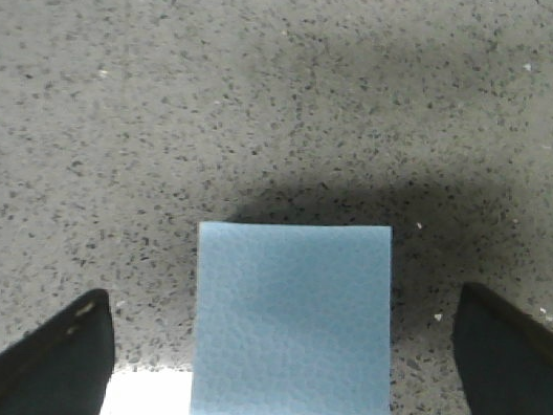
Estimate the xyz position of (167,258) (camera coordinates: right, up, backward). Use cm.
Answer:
(-4.6, -2.1, -21.7)

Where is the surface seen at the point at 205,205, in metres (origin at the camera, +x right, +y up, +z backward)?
(-0.030, 0.001, -0.220)

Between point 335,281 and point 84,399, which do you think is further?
point 335,281

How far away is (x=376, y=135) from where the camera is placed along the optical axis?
8.88 inches

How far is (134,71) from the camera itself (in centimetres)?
22.3

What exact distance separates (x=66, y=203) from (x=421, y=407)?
0.169 metres

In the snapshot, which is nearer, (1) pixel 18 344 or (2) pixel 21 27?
(1) pixel 18 344

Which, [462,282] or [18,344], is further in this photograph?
[462,282]

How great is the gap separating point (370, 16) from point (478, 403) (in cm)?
17.6

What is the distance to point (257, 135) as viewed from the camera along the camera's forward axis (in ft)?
0.732

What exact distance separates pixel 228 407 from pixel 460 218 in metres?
0.128

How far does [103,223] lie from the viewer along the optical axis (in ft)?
0.712

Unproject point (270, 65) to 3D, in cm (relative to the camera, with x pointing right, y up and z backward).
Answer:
(-0.3, 6.3, -22.6)

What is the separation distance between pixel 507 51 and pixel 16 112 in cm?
21.7

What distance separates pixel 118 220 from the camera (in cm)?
21.7

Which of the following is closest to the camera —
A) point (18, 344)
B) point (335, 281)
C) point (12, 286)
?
point (18, 344)

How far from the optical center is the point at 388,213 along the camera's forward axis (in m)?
0.223

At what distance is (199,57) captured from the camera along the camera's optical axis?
225mm

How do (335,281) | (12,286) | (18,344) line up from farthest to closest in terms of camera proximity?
(12,286)
(335,281)
(18,344)

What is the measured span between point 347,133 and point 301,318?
9.6 centimetres

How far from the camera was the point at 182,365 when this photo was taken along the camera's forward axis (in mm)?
214

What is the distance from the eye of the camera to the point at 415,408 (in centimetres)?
21.7

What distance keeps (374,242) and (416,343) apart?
0.256 feet
